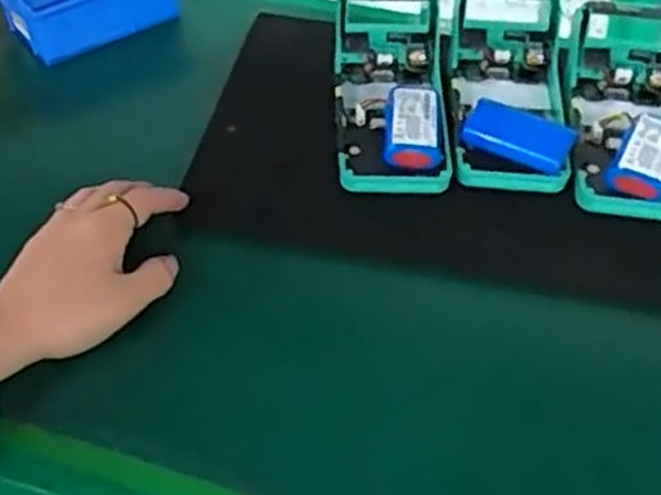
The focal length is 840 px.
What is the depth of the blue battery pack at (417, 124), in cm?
56.4
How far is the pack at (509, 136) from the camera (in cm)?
55.9
